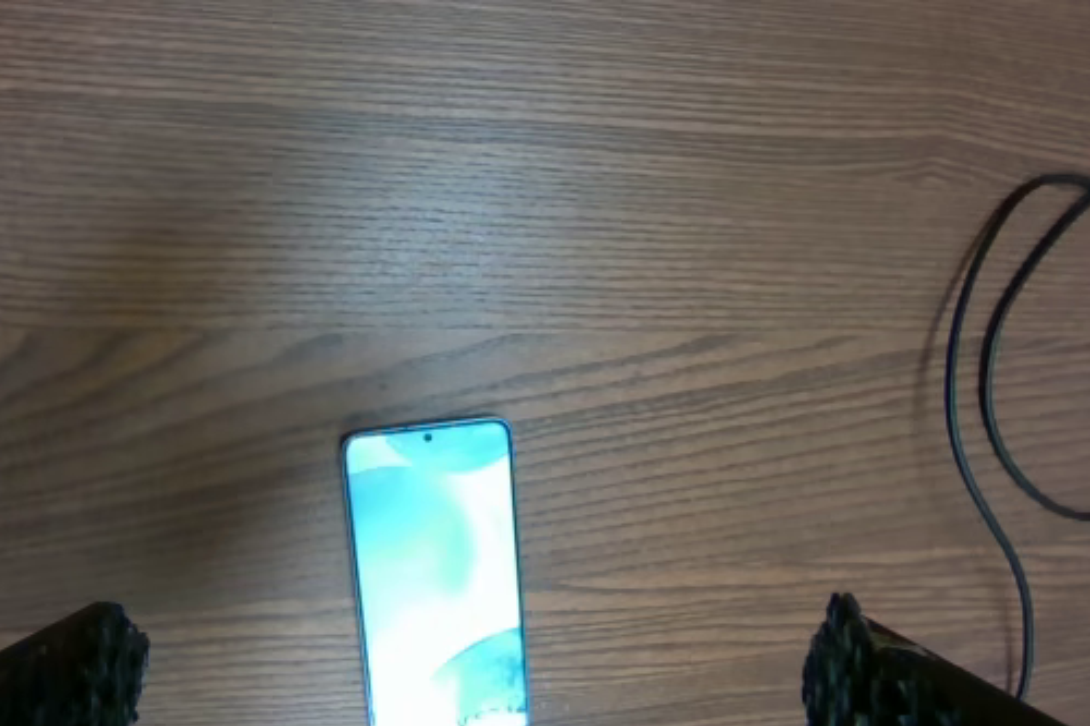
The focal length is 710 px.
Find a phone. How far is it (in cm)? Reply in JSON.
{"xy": [430, 487], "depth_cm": 31.1}
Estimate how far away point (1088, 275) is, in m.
0.395
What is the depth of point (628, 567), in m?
0.351
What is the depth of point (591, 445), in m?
0.336
